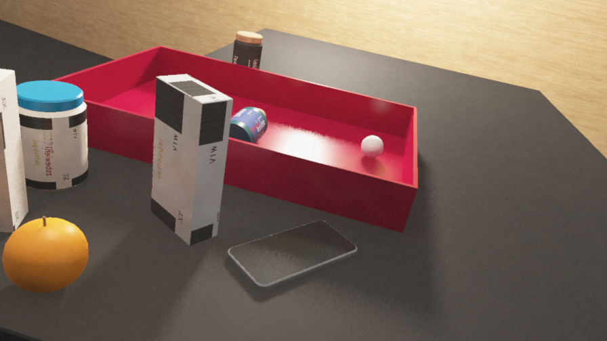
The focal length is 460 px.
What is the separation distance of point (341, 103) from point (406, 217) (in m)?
0.424

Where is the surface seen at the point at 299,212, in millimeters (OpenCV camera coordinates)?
(-5, 61, 667)

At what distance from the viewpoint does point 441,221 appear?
72.0 centimetres

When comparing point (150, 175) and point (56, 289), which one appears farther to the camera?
point (150, 175)

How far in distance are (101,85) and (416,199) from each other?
61.8cm

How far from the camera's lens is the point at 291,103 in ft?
3.420

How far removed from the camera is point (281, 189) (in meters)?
0.683

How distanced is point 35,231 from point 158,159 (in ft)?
0.546

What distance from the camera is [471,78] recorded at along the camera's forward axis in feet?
5.736

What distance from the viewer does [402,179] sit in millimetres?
824

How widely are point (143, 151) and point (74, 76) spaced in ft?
0.698

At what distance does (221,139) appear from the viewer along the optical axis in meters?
0.514

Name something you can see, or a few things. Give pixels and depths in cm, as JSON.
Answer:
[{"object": "phone", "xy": [290, 254], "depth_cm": 56.2}, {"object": "box", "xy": [189, 155], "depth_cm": 51.1}, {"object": "jar", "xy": [53, 134], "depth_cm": 56.4}, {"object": "ball", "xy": [372, 147], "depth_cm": 85.9}]

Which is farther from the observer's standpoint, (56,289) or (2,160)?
(2,160)

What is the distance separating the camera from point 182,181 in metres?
0.532

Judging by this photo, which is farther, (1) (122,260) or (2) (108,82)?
(2) (108,82)

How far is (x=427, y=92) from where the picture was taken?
56.60 inches

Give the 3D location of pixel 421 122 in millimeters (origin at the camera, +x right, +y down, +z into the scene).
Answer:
(295, -121, 1155)
